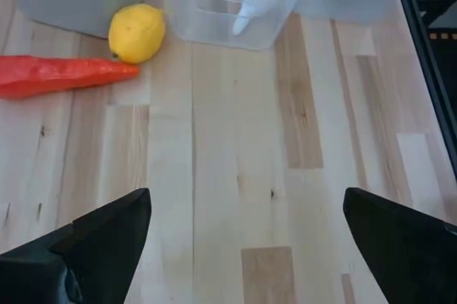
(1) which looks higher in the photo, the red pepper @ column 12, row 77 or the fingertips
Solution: The red pepper @ column 12, row 77.
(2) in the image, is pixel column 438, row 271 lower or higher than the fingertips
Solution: Lower.
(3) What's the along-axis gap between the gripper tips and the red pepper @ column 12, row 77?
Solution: Approx. 16.0 cm.
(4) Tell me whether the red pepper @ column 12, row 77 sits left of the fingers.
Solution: Yep
